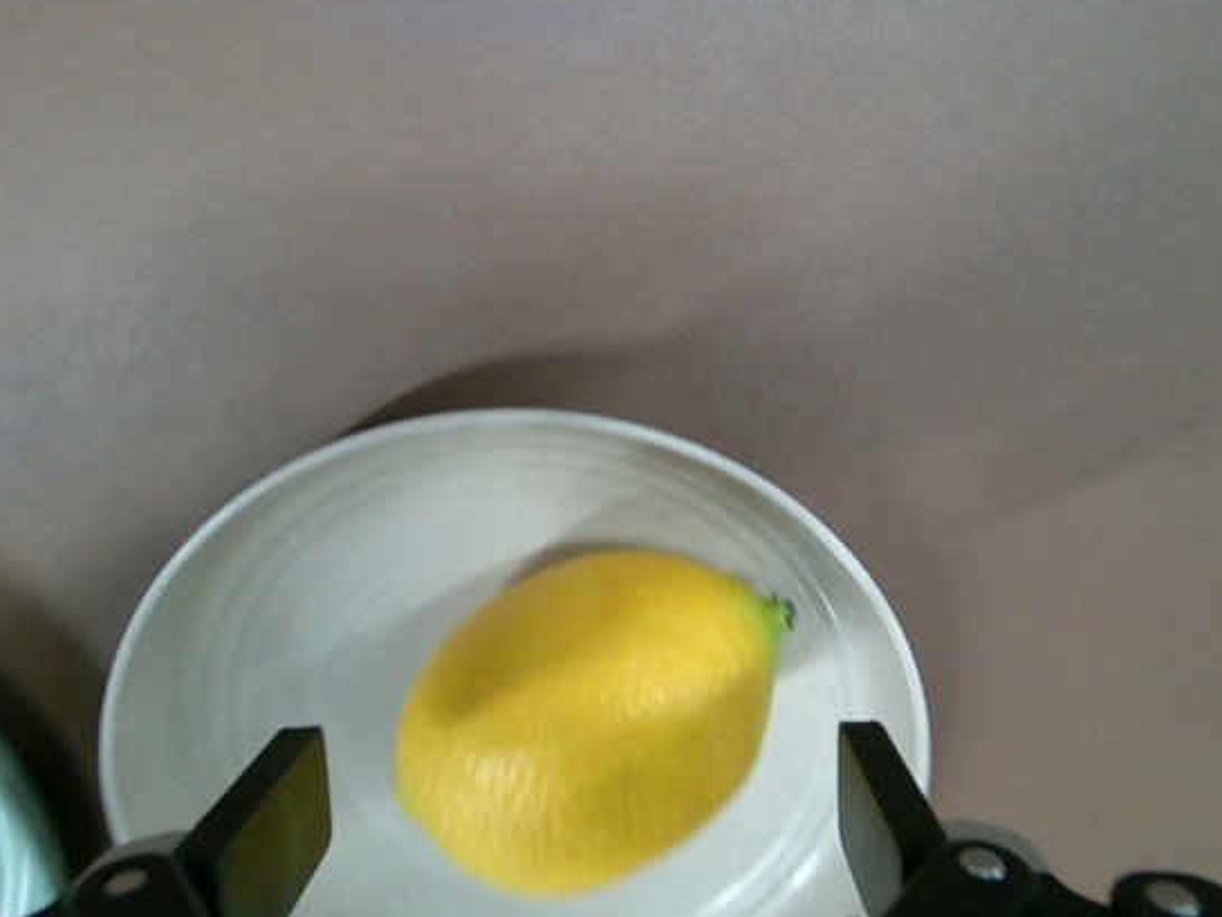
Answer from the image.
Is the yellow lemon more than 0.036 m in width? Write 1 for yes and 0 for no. 1
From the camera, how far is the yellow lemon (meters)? 0.172 m
